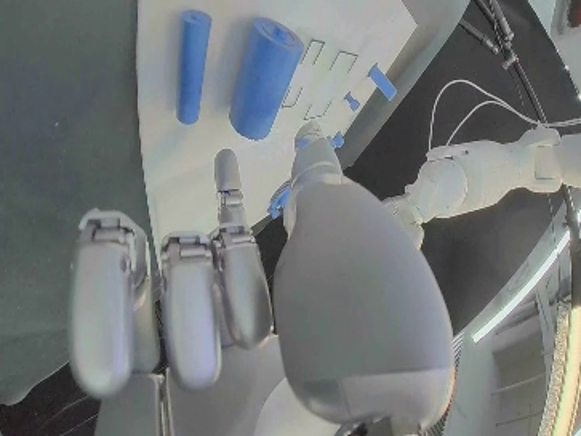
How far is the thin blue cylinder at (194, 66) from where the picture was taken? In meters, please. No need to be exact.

That's 0.09 meters.

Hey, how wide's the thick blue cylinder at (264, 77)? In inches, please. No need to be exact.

Roughly 1 inch.

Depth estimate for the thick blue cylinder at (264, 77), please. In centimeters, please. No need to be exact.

About 11 centimeters from the camera.

